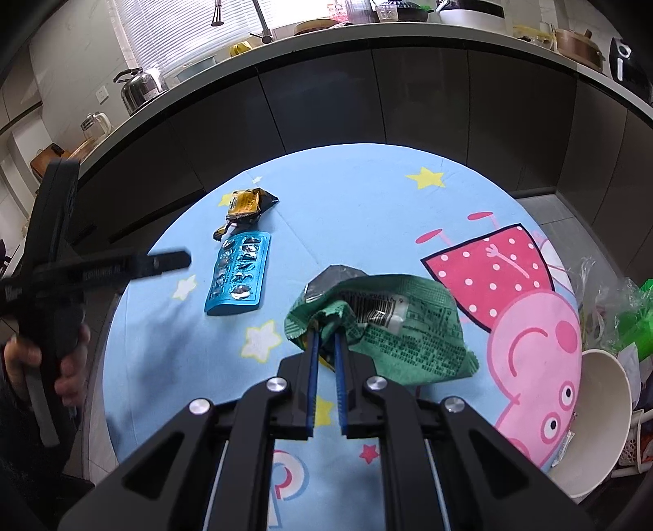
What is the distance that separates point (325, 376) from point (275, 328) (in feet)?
0.20

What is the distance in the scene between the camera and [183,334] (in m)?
0.22

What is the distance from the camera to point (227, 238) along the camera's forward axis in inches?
11.26

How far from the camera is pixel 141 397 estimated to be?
0.601ft

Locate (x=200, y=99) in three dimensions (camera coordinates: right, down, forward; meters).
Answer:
(-0.394, -0.535, 0.569)

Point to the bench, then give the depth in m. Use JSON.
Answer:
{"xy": [367, 196], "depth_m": 0.286}

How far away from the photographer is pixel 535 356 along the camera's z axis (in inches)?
5.14

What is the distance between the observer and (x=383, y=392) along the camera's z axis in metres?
0.07

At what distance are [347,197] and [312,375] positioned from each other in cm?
24.4

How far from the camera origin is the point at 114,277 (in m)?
0.12

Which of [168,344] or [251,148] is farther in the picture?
[251,148]

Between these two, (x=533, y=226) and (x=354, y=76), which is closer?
(x=533, y=226)

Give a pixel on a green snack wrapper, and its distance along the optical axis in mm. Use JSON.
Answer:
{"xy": [392, 327], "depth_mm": 127}

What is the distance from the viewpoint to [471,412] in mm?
60

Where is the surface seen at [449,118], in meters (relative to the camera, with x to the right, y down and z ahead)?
(0.427, -0.537, 0.686)

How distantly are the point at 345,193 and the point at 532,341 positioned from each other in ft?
0.84

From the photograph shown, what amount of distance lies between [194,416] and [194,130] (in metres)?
0.87

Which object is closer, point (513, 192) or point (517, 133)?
point (517, 133)

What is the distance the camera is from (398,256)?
0.22 meters

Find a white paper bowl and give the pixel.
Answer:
[600,413]
